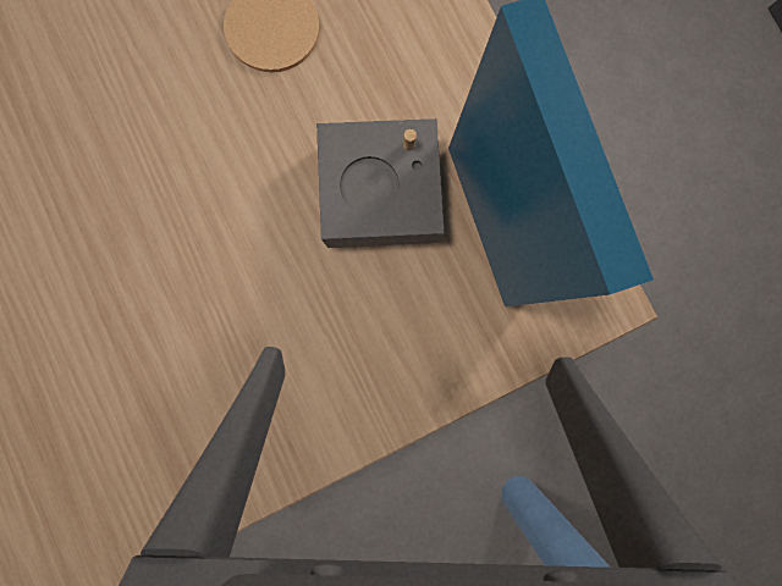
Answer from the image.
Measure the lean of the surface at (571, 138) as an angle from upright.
90 deg
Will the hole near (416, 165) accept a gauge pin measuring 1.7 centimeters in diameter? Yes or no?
No
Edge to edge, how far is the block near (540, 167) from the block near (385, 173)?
1.5 centimeters
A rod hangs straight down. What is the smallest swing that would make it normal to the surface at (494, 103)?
90 deg
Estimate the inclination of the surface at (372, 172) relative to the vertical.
90 deg
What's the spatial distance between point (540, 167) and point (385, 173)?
13.3 centimeters
